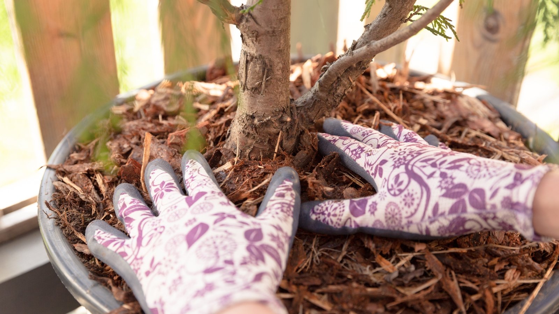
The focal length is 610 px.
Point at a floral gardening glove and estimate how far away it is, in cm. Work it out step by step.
Pixel: (422, 187)
Edge pixels: (306, 203), (531, 199)
Apparent size = sqrt((531 - 306)**2 + (203 - 199)**2) = 225 px
Actual size ~ 18.5 cm
Depth = focal length * actual size / apparent size = 610 * 18.5 / 225 = 50.2 cm
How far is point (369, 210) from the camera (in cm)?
50.5
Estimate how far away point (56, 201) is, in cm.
60.0
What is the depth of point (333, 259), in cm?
51.3
